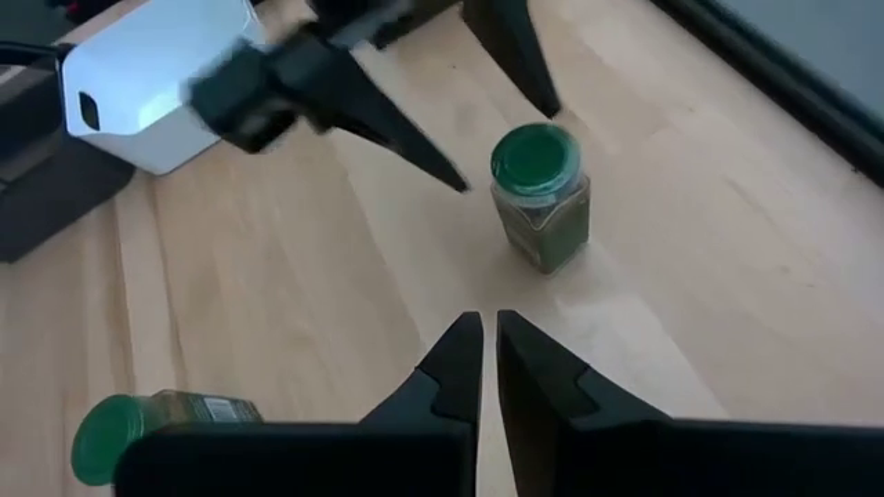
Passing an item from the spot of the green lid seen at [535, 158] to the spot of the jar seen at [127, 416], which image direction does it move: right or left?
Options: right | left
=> left
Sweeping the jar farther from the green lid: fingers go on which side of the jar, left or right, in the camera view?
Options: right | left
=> right
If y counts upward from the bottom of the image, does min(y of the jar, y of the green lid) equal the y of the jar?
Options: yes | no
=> yes
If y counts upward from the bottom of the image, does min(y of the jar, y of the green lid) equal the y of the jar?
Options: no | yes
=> yes
